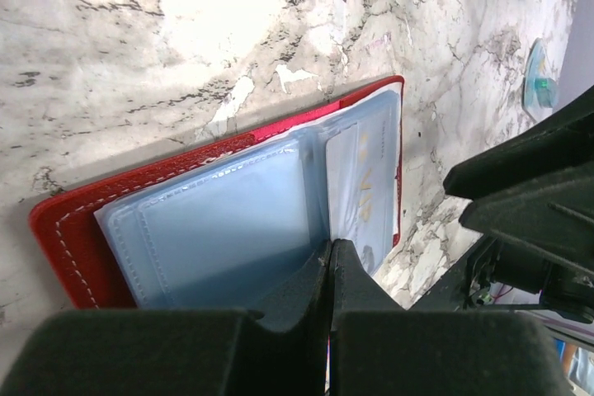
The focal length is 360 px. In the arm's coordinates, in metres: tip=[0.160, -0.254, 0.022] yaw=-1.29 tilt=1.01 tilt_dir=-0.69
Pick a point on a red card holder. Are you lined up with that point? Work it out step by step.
Red card holder: at (64, 227)
Where the gripper would land if lowered straight down: (304, 235)
Offset right in the image ≈ -0.081 m
Offset up in the image ≈ 0.037 m
Image right, in the arm's axes = (cos(yaw), sin(yaw)) = (cos(-1.29), sin(-1.29)) = (0.277, -0.961)
Image up, in the arm's axes = (-sin(yaw), cos(yaw)) = (0.961, 0.277)
Move = offset right × image right + offset up × image up = -0.081 × (0.277, -0.961) + 0.037 × (0.961, 0.277) = (0.013, 0.088) m
Target = tip + move = (0.160, -0.254) + (0.013, 0.088) = (0.173, -0.166) m
Distance to move = √(0.013² + 0.088²) = 0.089 m
Lined up (within 0.02 m)? 0.089 ≥ 0.02, so no
